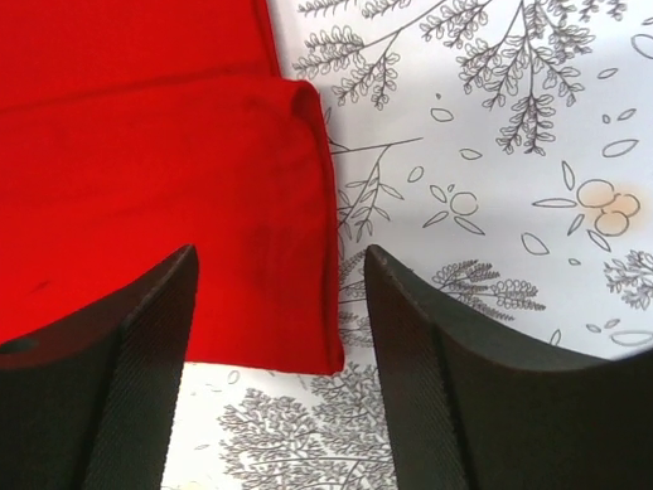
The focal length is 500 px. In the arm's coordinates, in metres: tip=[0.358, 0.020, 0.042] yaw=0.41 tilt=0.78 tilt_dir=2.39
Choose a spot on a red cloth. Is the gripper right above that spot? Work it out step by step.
Red cloth: pixel (91, 115)
Spot straight below the gripper: (312, 233)
Error right in the picture ~ -0.093 m
Error up in the picture ~ 0.042 m
Picture right, in the arm's axes = (cos(yaw), sin(yaw)) = (cos(0.41), sin(0.41)) = (0.917, 0.399)
Picture up, in the arm's axes = (-sin(yaw), cos(yaw)) = (-0.399, 0.917)
Move = error right * picture right + error up * picture up = -0.093 * (0.917, 0.399) + 0.042 * (-0.399, 0.917) = (-0.102, 0.001) m
Goal = tip + move = (0.358, 0.020) + (-0.102, 0.001) = (0.256, 0.021) m
Length of the move = sqrt((-0.102)**2 + 0.001**2) = 0.102 m
Lined up (within 0.02 m)? 0.102 >= 0.02, so no
